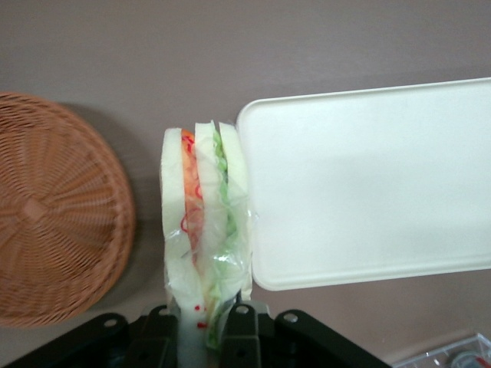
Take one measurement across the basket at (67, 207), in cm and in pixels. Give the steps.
True span ≈ 25.8 cm
Edge pixels: (67, 110), (67, 317)
Span in pixels = 317 - 110 = 207 px
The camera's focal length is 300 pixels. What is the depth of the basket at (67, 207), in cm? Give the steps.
Distance = focal length × true span / span in pixels = 300 × 25.8 / 207 = 37.4 cm
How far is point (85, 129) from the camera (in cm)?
35.0
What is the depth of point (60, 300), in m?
0.391
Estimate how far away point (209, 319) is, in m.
0.116
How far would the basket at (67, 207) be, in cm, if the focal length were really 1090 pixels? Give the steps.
Distance = focal length × true span / span in pixels = 1090 × 25.8 / 207 = 135.9 cm
